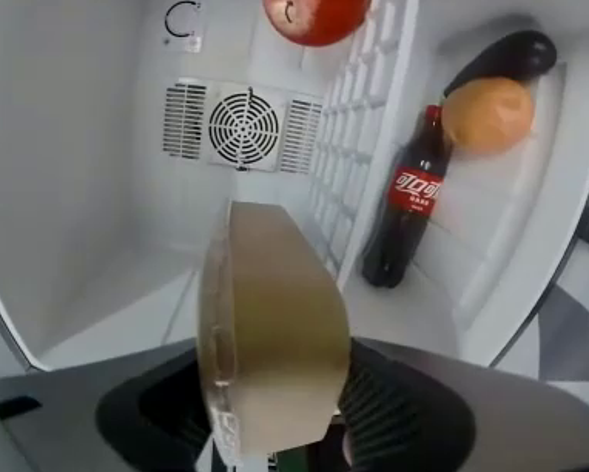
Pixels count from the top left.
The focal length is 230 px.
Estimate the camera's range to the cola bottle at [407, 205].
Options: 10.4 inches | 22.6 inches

10.4 inches

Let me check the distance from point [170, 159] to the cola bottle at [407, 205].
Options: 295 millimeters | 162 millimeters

295 millimeters

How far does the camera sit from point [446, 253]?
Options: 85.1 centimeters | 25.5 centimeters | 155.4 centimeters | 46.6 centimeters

25.5 centimeters

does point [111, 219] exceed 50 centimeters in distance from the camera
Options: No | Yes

No

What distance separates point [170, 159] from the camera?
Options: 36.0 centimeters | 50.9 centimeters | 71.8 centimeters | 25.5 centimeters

25.5 centimeters

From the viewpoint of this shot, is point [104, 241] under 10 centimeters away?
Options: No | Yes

No

